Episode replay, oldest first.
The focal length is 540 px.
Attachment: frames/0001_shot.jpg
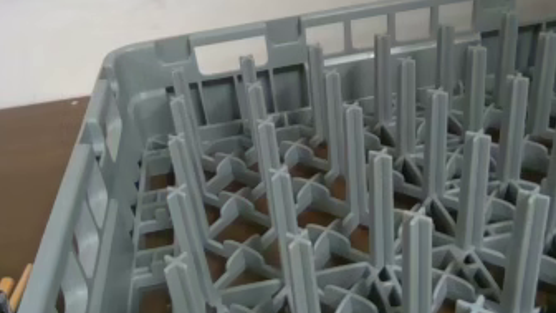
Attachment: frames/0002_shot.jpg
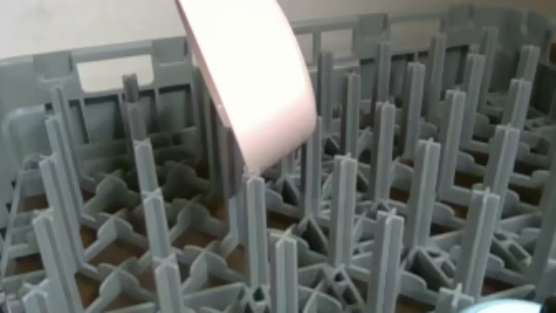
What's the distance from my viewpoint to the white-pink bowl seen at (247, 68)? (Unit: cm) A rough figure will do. Around 27 cm
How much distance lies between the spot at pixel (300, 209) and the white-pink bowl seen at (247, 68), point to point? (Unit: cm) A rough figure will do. Around 15 cm
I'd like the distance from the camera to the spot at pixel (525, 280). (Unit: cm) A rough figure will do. Around 34 cm
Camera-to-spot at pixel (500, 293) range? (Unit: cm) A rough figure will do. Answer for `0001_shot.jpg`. Around 30 cm
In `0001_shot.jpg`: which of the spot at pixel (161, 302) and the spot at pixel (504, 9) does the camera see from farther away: The spot at pixel (504, 9)
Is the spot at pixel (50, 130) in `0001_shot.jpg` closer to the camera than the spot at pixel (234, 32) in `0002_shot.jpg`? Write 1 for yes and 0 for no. 0
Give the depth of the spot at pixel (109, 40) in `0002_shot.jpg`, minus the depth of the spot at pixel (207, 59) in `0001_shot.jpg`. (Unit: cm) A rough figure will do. 10 cm
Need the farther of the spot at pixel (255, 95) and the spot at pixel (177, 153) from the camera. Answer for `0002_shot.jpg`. The spot at pixel (177, 153)
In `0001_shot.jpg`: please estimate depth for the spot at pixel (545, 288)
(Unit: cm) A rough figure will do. Around 31 cm
